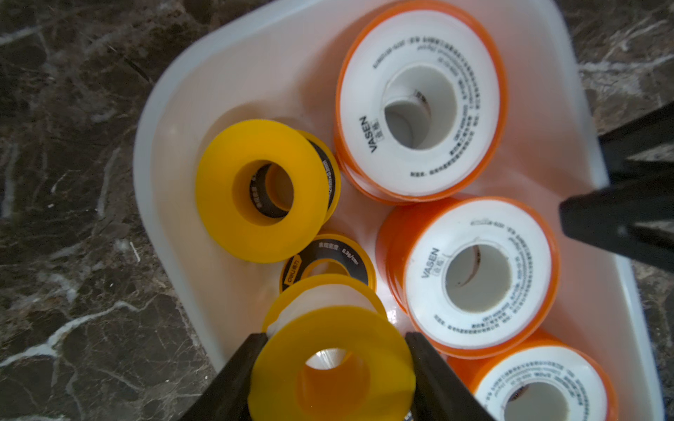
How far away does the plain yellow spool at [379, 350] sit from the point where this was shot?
80 mm
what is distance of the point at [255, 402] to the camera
74 mm
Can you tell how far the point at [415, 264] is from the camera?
105 mm
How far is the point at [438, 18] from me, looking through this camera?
91 mm
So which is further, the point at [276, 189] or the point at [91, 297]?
the point at [91, 297]
